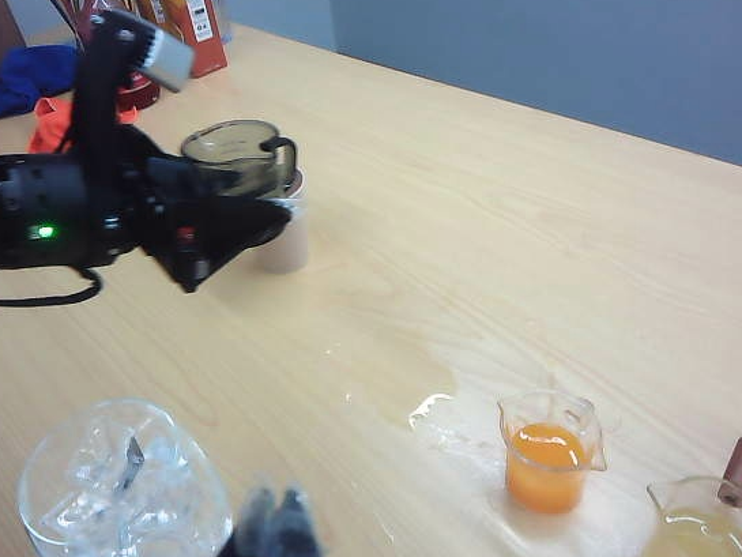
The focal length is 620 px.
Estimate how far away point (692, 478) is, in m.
0.404
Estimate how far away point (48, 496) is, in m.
0.250
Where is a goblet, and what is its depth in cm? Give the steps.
Location: (127, 500)
Edge pixels: (17, 494), (225, 494)
Size in the image = 225 - 17 = 208 px
Real size ≈ 8.5 cm
Distance = focal length * real size / size in the image = 620 * 8.5 / 208 = 25.3 cm
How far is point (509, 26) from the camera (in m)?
1.953
